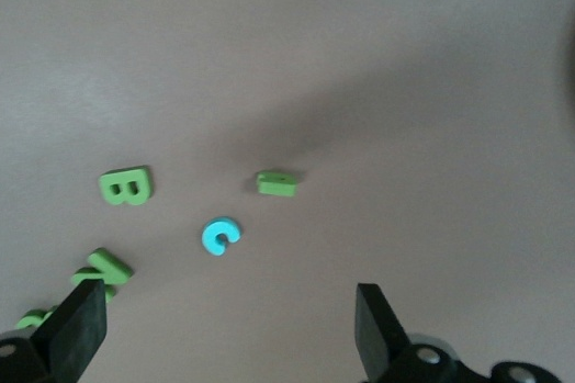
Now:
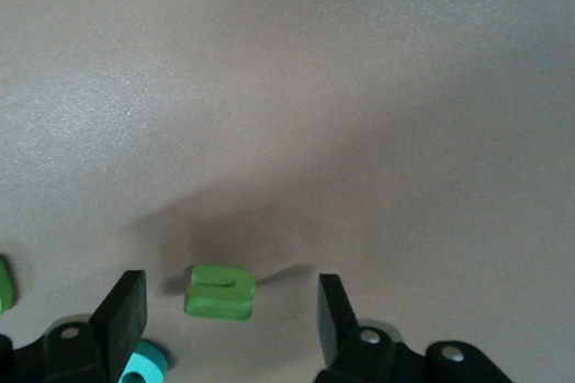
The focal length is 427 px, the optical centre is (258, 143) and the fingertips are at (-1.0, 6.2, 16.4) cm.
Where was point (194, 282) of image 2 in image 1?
[260, 178]
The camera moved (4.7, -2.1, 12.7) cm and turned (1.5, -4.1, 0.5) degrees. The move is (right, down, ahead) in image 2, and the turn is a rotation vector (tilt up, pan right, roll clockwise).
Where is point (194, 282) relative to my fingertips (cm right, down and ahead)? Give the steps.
In image 1: (260, 178)
Lens distortion: small
With the camera's turn undone = (260, 178) rotated by (-1.5, 4.1, -0.5) degrees = (291, 189)
Disparity in x = 291 - 194 = 97 px
Pixels from centre = 291 - 258 = 33 px
Depth = (focal length * move right - pixels from centre * move ahead) / disparity = (427 * 4.7 - 33 * 12.7) / 97 = (2006.9 - 419.1) / 97 = 1587.8 / 97 = 16.4 cm
Right of the camera = (x - centre x) * depth / focal length = (194 - 258) * 16.4 / 427 = -2.5 cm
Down from the camera = (y - centre y) * depth / focal length = (282 - 143) * 16.4 / 427 = 5.3 cm
Offset = (right, down, depth) - fingertips = (-2.5, 5.3, 16.4) - (-1.0, 6.2, 16.4) = (-1.5, -0.9, 0.0) cm
Between the fingers? yes
